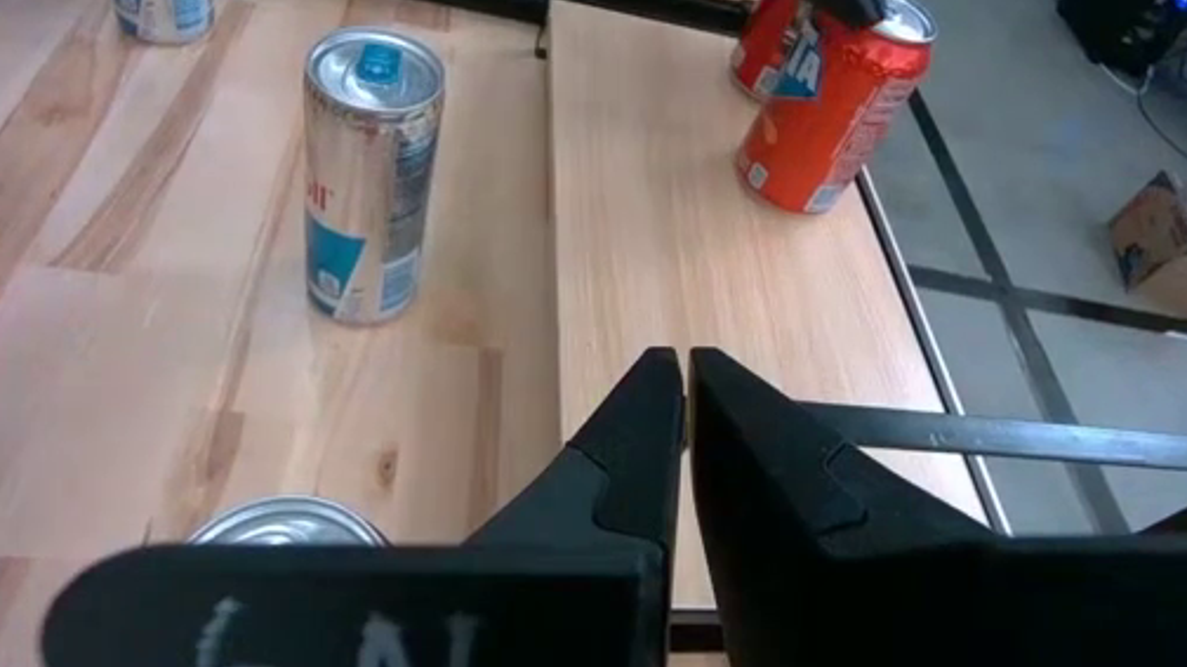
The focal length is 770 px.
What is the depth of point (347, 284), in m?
0.34
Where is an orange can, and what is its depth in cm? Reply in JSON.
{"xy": [778, 15], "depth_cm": 47.3}
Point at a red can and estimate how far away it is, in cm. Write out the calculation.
Position in the image: (856, 69)
Opposite edges: (786, 64), (887, 130)
Span in the image = √((887 - 786)² + (130 - 64)²) = 121 px
Real span ≈ 6.4 cm
Distance = focal length · real span / span in the image = 770 · 6.4 / 121 = 40.7 cm
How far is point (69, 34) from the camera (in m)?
0.44
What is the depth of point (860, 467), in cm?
7.0
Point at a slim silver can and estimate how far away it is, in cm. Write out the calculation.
Position in the image: (375, 74)
Opposite edges: (307, 174), (432, 174)
Span in the image = 432 - 307 = 125 px
Real span ≈ 4.8 cm
Distance = focal length · real span / span in the image = 770 · 4.8 / 125 = 29.6 cm
